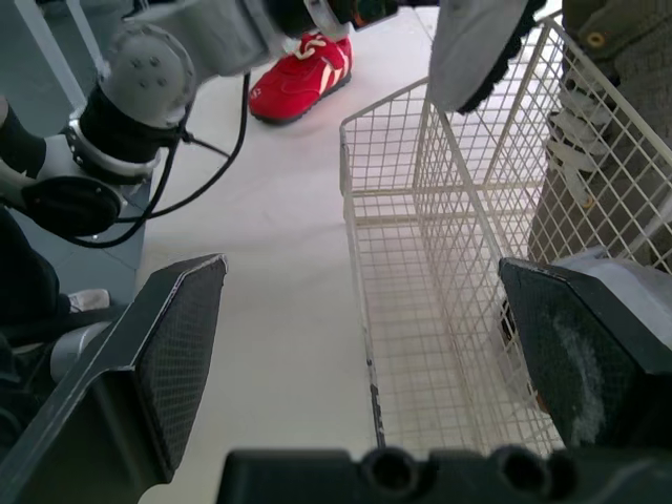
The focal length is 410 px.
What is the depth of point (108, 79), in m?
0.25
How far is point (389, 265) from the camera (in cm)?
36.4
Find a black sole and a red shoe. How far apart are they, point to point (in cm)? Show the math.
Black sole: at (343, 81), depth ~ 52.7 cm
Red shoe: at (307, 76), depth ~ 47.2 cm
Offset in the image plane ~ 4.7 cm
Depth offset = 52.7 - 47.2 = 5.5 cm
Total distance = sqrt(offset in the image plane**2 + depth offset**2) = sqrt(4.7**2 + 5.5**2) = 7.2 cm
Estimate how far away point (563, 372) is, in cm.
7.5
